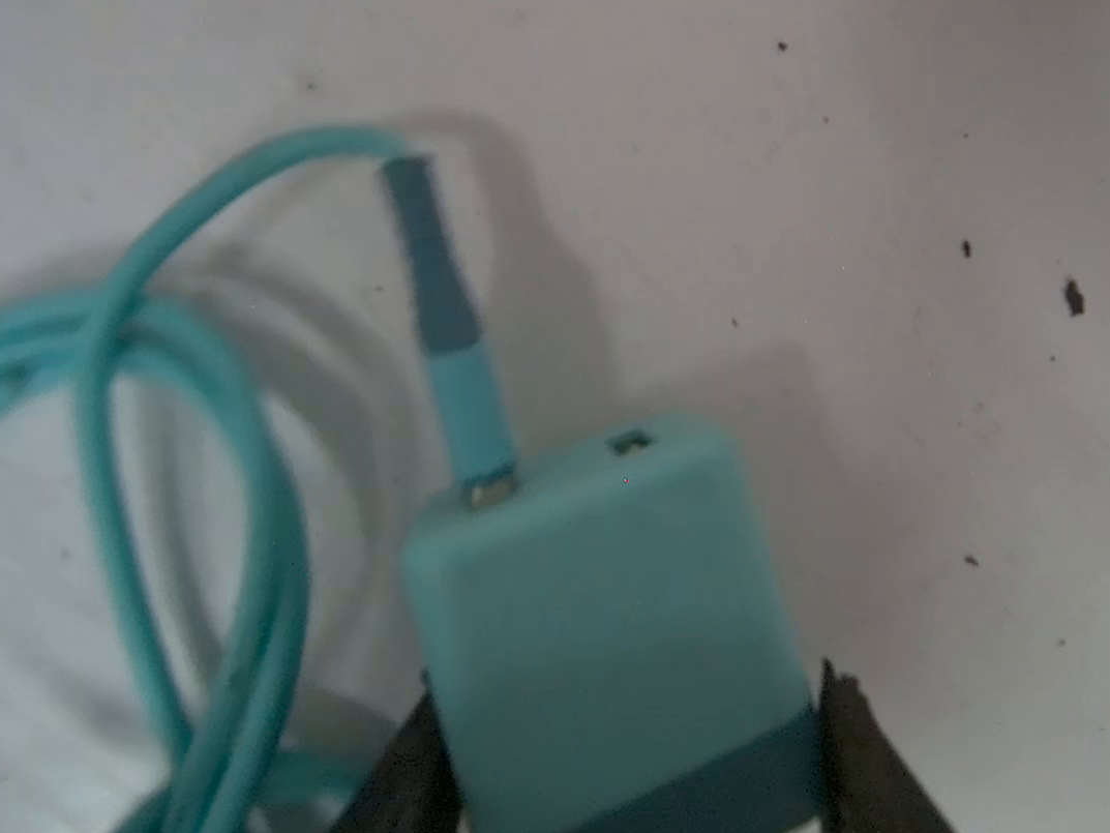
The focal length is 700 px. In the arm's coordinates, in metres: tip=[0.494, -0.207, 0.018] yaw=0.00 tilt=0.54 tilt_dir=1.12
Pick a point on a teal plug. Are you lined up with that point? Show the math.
Teal plug: pixel (589, 603)
Spot straight below the gripper: (627, 720)
Offset right in the image: about -0.009 m
Offset up in the image: about 0.022 m
Image right, in the arm's axes = (cos(yaw), sin(yaw)) = (cos(0.00), sin(0.00)) = (1.000, 0.000)
Image up, in the arm's axes = (-sin(yaw), cos(yaw)) = (0.000, 1.000)
Move = offset right * image right + offset up * image up = -0.009 * (1.000, 0.000) + 0.022 * (0.000, 1.000) = (-0.009, 0.022) m
Target = tip + move = (0.494, -0.207) + (-0.009, 0.022) = (0.485, -0.185) m
Distance to move = sqrt((-0.009)^2 + 0.022^2) = 0.024 m
Lined up (within 0.02 m)? 0.024 >= 0.02, so no
